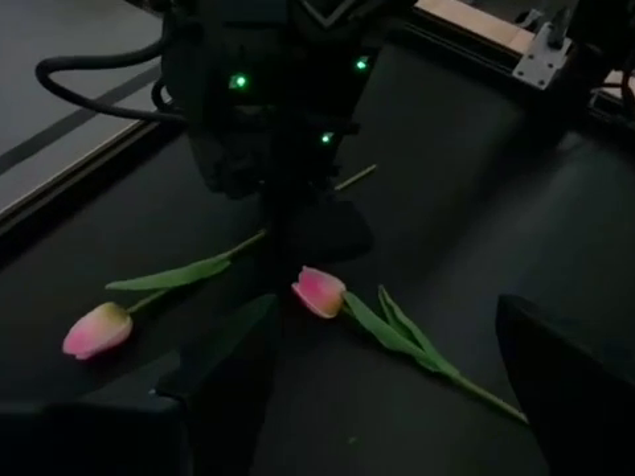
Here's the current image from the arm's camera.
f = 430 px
**Work out how far the spot at pixel <52, 132> is from the camera's viewpoint. In cm, please.**
165 cm

**How far into the scene is the spot at pixel <277, 123>, counting from the camera (cm)?**
26 cm

**Which one is less deep in the scene, the spot at pixel <246, 355> or the spot at pixel <352, 321>?**
The spot at pixel <246, 355>

